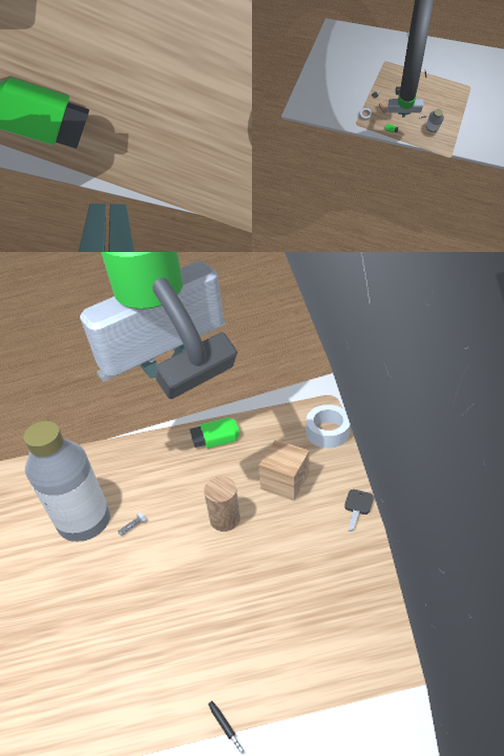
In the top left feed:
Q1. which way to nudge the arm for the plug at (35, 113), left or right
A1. left

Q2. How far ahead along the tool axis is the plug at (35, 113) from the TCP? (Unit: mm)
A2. 86 millimeters

